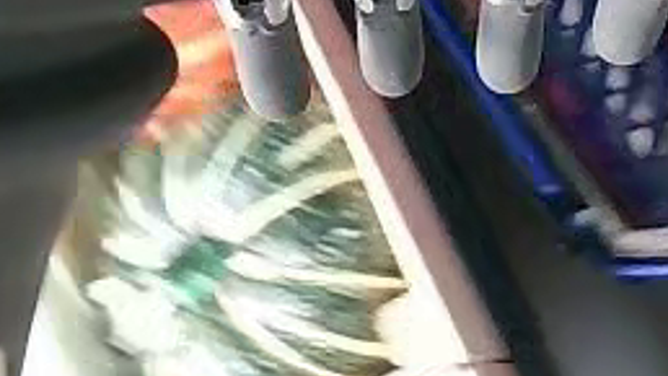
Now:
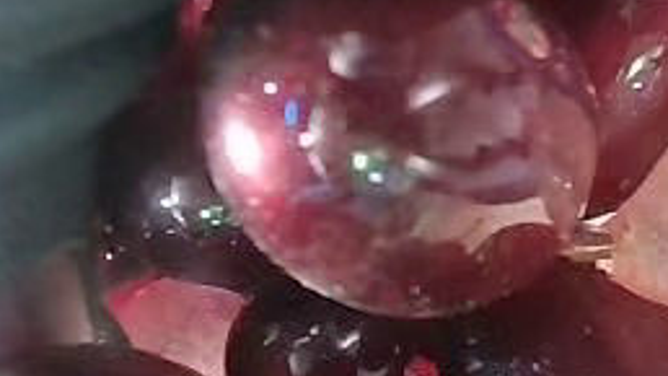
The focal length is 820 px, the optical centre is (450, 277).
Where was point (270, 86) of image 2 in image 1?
out of view
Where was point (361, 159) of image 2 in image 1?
out of view
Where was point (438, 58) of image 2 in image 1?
out of view
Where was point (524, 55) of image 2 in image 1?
out of view
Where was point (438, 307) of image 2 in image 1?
out of view
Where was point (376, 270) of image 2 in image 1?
out of view
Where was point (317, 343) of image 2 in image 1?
out of view
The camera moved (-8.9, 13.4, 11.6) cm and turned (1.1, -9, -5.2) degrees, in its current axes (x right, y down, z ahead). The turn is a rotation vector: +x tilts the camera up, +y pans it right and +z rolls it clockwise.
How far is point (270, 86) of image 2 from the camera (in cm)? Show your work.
In image 1: out of view, so can't triangulate
Estimated depth: about 5.9 cm
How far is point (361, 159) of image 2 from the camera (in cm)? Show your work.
In image 1: out of view, so can't triangulate
Estimated depth: about 5.8 cm
